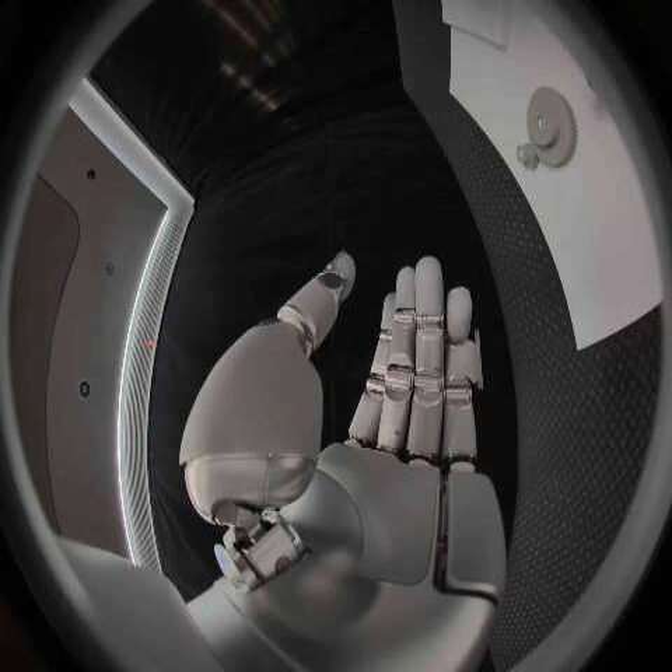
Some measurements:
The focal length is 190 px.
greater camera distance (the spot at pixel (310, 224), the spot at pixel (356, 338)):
the spot at pixel (310, 224)
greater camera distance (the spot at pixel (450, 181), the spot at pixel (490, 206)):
the spot at pixel (450, 181)
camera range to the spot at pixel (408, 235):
53 cm
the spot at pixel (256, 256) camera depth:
73 cm
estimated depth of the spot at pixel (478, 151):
18 cm
